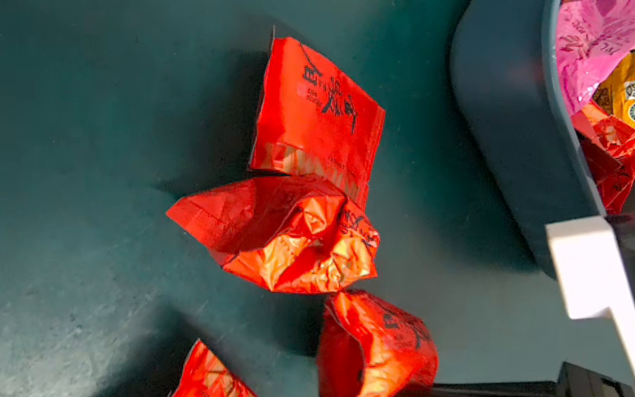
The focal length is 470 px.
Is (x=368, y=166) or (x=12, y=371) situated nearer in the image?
(x=12, y=371)

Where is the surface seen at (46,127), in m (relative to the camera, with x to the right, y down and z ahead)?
(-0.095, -0.024, 0.152)

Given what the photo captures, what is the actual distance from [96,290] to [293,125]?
0.099 m

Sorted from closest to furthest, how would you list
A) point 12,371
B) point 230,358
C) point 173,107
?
point 12,371, point 173,107, point 230,358

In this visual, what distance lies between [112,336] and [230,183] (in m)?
0.076

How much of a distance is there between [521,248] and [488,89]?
0.143 meters

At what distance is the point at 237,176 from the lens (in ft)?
0.679

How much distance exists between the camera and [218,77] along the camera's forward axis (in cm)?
19.8

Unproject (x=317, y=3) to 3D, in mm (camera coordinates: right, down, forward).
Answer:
(-1, -90, 233)

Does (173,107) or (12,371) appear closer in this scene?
(12,371)

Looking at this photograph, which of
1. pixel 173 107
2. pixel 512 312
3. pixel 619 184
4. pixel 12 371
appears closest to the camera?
pixel 12 371

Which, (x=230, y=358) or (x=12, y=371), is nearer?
(x=12, y=371)

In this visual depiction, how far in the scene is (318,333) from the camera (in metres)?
0.246

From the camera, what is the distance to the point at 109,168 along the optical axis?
0.552 ft

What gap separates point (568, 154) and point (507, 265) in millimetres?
110

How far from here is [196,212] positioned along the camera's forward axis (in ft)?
0.578

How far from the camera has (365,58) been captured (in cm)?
25.8

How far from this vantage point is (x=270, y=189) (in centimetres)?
18.4

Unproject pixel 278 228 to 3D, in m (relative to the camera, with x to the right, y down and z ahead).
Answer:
(-0.016, 0.010, 0.173)

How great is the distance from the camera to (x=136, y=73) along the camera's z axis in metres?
0.173

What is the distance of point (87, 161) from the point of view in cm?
16.3

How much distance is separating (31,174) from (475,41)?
240 mm

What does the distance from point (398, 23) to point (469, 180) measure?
0.110 metres
